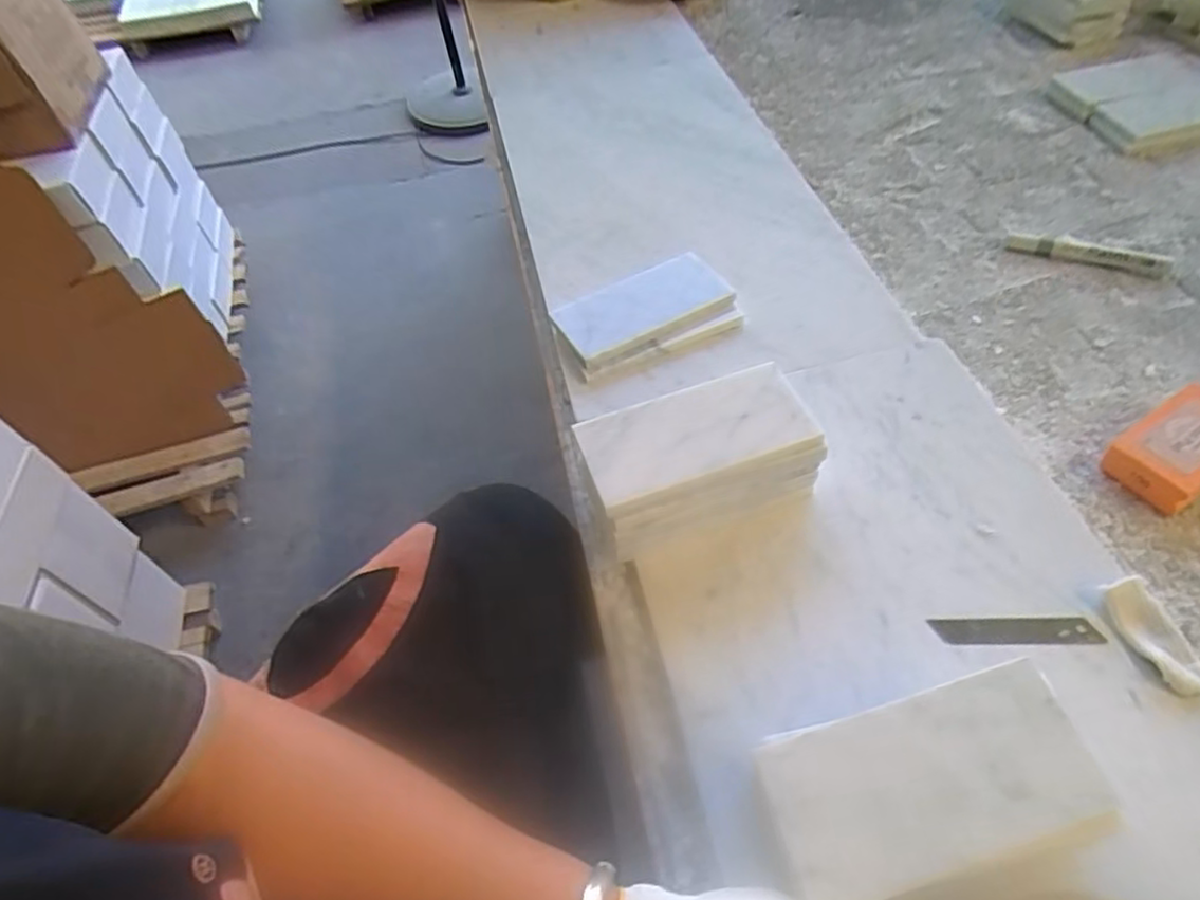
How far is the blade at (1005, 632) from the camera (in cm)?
44.7
